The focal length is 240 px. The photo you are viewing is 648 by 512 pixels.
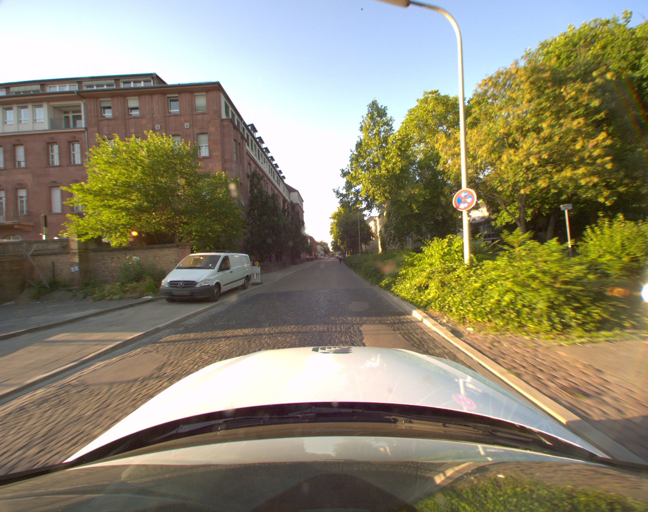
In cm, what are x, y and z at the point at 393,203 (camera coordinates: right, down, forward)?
(651, -503, 2438)

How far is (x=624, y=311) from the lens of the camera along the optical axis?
4.19 metres

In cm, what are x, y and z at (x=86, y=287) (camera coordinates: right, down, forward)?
(-1113, 148, 1113)

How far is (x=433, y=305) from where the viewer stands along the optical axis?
602 centimetres

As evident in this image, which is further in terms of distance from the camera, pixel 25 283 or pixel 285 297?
pixel 25 283

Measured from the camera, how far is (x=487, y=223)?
114ft

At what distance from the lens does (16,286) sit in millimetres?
11043

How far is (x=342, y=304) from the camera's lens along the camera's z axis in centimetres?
824

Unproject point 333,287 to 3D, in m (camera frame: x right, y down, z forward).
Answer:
(0.25, 1.69, 12.57)

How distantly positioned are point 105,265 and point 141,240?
204 centimetres

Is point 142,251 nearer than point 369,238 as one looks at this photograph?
Yes

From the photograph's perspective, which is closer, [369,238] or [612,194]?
[612,194]

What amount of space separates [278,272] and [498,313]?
25196 mm

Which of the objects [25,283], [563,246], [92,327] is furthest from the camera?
[25,283]

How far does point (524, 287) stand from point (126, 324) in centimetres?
950

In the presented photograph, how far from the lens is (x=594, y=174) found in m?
10.2

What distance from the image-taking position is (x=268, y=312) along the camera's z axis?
742cm

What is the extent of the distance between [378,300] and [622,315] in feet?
18.8

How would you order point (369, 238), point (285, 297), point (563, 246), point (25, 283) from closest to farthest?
point (563, 246) < point (285, 297) < point (25, 283) < point (369, 238)

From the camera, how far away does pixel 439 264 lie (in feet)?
28.1

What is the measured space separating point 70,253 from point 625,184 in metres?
24.7

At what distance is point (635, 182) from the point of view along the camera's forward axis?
33.3ft

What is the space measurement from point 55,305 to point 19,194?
24.1 metres
